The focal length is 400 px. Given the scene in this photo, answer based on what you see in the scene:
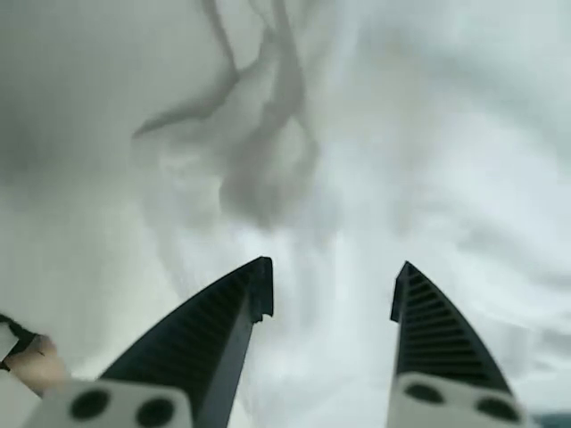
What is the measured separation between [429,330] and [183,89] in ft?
0.320

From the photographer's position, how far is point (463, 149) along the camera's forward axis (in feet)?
0.438

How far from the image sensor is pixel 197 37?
0.386 feet

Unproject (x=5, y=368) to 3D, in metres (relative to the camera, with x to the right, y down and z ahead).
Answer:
(-0.118, 0.064, 0.165)

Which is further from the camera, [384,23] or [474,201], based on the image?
[474,201]

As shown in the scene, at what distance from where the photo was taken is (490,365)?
84mm

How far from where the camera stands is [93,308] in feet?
0.511

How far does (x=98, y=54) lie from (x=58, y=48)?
1.2cm

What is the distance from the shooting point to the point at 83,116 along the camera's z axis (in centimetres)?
12.6

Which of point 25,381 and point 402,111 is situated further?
point 25,381

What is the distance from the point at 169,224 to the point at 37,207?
4.5 cm

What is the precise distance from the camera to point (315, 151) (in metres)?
0.133

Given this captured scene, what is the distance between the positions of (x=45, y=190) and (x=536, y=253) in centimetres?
17.7

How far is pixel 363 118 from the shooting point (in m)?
0.129

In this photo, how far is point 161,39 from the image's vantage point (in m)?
0.118

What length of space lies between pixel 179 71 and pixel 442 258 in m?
0.112

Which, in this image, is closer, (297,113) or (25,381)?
(297,113)

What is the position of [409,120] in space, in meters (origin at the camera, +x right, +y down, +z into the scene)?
(0.037, -0.030, 0.129)

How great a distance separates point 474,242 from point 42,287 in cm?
16.1

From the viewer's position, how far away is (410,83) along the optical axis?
124 millimetres

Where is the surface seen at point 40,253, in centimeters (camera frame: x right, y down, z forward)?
(-9.1, 1.4, 14.5)
